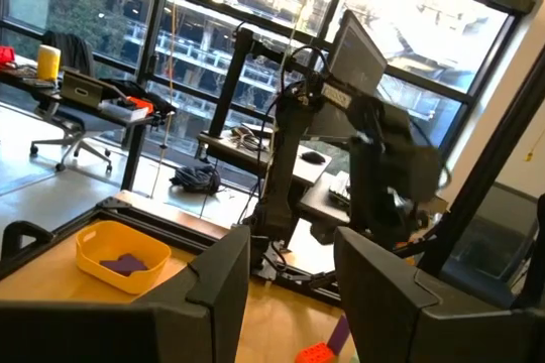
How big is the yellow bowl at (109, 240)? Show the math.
Actual span ≈ 16.7 cm
Opposite edges: (77, 233), (159, 274)
Span in the image = sqrt((159 - 77)^2 + (274 - 233)^2) = 92 px
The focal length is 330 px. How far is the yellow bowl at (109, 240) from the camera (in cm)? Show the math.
Depth = focal length * actual span / span in the image = 330 * 16.7 / 92 = 59.9 cm
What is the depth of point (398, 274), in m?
0.070
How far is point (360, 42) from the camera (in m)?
1.053
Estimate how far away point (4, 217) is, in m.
2.066
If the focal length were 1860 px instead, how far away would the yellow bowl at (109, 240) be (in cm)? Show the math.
Depth = focal length * actual span / span in the image = 1860 * 16.7 / 92 = 337.6 cm
